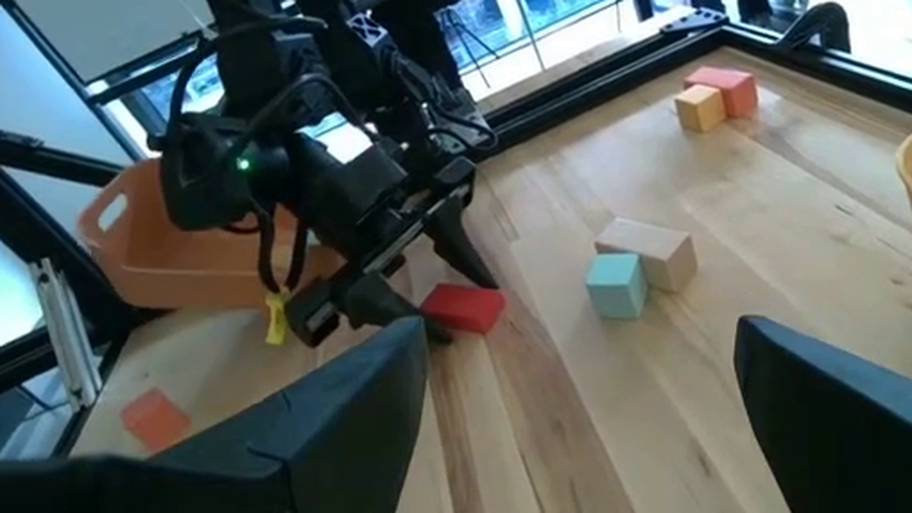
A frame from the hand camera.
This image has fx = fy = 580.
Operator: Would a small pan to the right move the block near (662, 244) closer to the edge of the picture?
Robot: No
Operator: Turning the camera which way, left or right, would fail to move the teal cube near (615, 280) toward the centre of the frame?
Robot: Left
